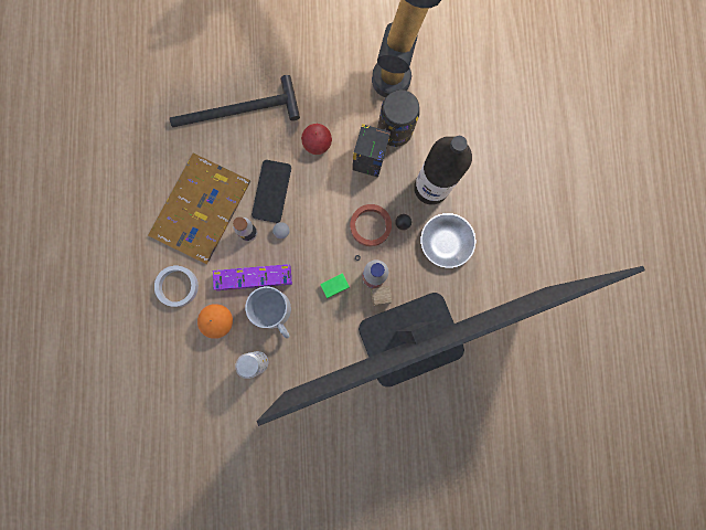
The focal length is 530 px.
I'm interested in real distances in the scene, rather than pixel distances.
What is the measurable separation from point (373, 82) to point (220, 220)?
512 mm

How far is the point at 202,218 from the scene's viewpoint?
127.4 centimetres

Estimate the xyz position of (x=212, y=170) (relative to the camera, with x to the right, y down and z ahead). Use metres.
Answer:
(-0.345, -0.232, 1.290)

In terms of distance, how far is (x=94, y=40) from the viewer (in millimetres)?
1336

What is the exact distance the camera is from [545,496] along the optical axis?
122.0cm

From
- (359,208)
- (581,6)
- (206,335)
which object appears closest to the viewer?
(206,335)

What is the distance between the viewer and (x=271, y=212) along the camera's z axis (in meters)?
1.282

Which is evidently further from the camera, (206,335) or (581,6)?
(581,6)

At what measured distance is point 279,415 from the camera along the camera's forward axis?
0.747m

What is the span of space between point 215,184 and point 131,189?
0.680ft

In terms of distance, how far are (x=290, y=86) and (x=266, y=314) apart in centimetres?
56.5

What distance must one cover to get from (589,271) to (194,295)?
96.0cm

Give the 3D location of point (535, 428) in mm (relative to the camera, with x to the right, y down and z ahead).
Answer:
(431, 386, 1239)

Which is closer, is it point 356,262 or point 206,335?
point 206,335

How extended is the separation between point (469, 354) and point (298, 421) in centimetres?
43.4

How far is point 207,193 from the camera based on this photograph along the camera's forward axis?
1282mm

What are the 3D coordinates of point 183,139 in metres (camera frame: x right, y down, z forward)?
(-0.422, -0.312, 1.309)

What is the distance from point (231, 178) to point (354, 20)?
52.3 cm

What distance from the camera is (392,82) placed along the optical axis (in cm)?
128.7

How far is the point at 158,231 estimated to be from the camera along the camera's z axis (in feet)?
4.159

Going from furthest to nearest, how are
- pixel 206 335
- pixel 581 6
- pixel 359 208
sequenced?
1. pixel 581 6
2. pixel 359 208
3. pixel 206 335

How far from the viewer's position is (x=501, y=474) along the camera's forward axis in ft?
4.017
